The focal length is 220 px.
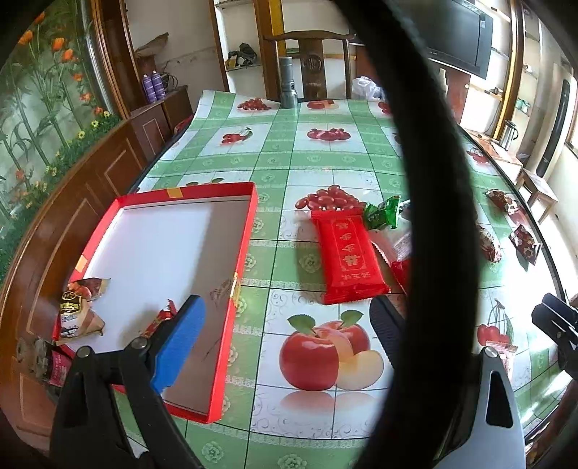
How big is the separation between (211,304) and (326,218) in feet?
0.51

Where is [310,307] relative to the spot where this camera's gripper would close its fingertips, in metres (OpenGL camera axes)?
(0.022, -0.030, -0.069)

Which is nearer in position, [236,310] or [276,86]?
[236,310]

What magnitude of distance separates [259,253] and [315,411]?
17.1 centimetres

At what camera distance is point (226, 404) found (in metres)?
0.15

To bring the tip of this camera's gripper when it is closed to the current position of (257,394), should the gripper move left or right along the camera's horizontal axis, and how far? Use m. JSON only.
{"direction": "left", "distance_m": 0.025}

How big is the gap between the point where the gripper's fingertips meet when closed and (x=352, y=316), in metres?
0.09

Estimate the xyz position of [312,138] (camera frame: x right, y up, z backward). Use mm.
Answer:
(50, 197, -406)

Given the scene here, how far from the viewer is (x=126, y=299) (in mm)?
207

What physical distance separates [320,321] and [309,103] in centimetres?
59.1

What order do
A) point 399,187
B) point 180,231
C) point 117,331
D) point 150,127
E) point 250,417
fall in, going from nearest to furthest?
point 250,417
point 117,331
point 180,231
point 399,187
point 150,127

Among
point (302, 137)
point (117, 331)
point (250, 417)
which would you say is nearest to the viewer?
point (250, 417)

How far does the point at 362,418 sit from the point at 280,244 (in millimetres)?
197

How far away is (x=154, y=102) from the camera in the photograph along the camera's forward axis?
1.06 meters

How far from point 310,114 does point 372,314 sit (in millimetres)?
524

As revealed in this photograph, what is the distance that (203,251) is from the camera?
0.796 feet

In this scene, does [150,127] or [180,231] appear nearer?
[180,231]

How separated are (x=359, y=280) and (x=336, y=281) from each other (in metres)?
0.02

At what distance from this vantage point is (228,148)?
0.41 meters

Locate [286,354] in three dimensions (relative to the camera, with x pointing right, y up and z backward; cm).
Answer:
(0.0, -10.1, -17.3)

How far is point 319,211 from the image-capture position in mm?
261

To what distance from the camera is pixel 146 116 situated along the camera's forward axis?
1.02 metres

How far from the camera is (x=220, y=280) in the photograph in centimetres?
21.9

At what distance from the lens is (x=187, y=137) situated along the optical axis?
0.47 meters

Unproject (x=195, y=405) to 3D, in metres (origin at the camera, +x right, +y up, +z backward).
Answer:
(-0.080, -0.147, -0.142)

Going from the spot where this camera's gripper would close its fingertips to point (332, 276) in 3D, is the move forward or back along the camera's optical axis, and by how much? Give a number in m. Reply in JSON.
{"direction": "forward", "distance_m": 0.072}

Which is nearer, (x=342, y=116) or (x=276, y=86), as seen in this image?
(x=342, y=116)
